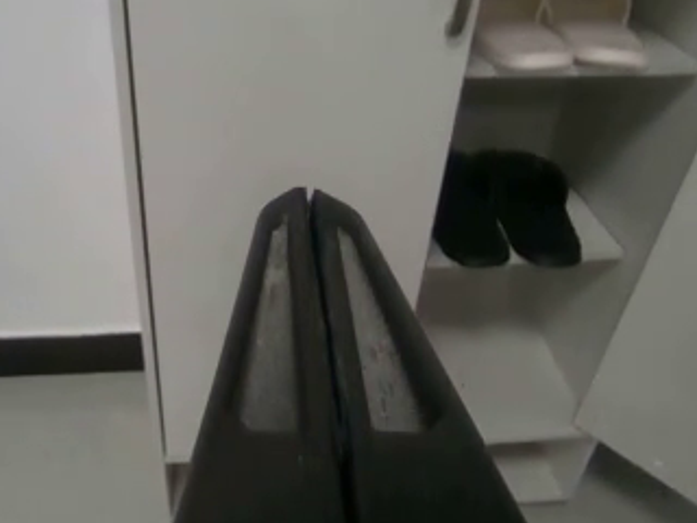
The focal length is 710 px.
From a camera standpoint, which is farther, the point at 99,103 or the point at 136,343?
the point at 136,343

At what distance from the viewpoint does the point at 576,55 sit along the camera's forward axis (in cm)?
56.0

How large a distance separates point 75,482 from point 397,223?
49.7 centimetres

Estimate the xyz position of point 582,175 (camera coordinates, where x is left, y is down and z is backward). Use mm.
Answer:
(-236, -89, -773)

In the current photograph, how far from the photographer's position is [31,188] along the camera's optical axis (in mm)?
722

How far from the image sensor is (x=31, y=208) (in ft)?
2.41

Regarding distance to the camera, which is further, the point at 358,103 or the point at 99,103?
the point at 99,103

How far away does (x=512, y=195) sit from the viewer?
29.26 inches

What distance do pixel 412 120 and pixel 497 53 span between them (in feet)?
0.34

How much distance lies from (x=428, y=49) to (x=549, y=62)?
128 mm

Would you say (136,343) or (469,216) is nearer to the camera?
(469,216)

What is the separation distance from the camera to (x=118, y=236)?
30.48 inches

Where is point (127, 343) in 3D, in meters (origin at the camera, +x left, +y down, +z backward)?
(0.273, 0.101, -0.862)

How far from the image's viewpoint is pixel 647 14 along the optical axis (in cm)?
65.7

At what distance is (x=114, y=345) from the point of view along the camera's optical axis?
2.822 ft

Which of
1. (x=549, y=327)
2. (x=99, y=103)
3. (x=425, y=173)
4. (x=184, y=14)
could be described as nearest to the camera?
(x=184, y=14)

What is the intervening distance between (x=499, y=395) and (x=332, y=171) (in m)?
0.41

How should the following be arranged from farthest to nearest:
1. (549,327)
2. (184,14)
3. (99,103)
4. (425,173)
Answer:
(549,327)
(99,103)
(425,173)
(184,14)

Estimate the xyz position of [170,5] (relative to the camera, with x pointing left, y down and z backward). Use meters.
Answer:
(0.102, -0.147, -0.399)

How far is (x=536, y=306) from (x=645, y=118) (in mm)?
281

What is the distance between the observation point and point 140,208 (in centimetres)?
47.4

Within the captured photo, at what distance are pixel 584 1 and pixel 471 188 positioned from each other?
19.9 centimetres

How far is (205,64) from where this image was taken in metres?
0.43
